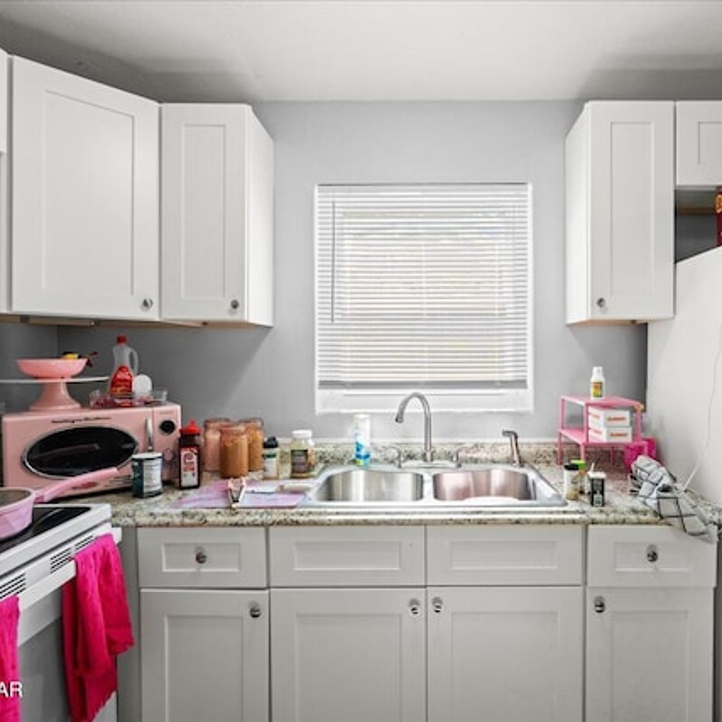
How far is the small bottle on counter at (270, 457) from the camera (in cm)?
197.4
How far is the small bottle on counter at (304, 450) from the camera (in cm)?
200.0
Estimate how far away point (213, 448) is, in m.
2.072
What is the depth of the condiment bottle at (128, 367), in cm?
203.8
